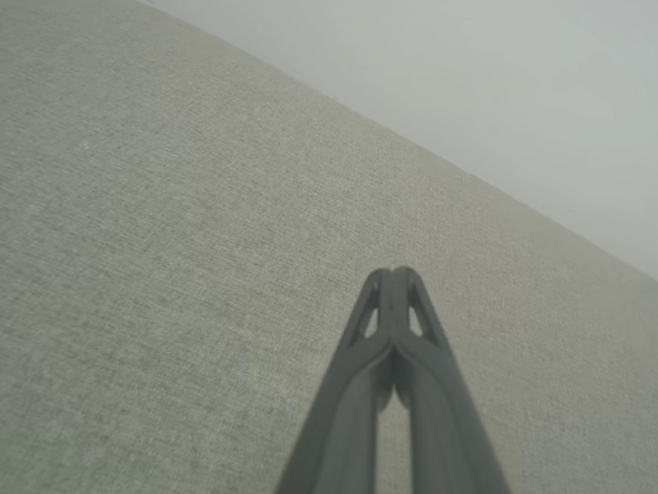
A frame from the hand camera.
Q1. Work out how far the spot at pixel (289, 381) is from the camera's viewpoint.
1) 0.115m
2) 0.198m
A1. 2

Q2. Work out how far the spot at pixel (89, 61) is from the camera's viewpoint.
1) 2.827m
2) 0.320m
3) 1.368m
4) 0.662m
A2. 2

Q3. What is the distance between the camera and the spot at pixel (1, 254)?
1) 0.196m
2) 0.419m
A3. 1

